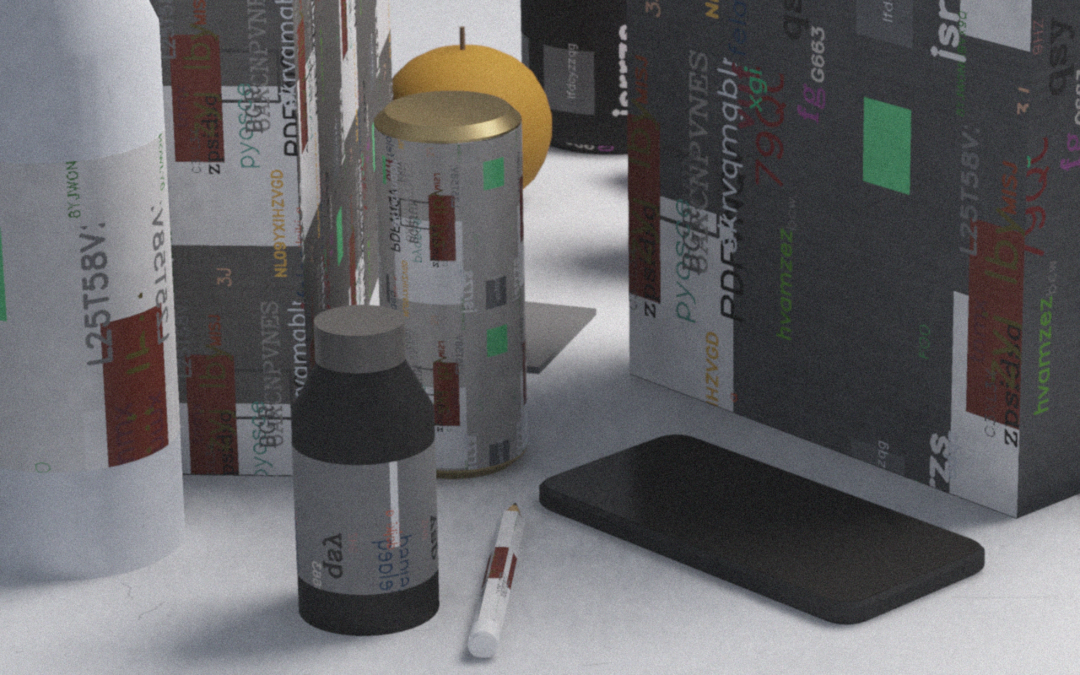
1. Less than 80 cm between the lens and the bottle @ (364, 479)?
No
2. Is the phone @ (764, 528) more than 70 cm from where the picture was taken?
Yes
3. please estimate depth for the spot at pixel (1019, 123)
132 cm
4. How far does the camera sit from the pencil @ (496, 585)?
130 cm
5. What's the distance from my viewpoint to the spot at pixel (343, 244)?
150 cm
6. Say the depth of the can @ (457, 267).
138 cm
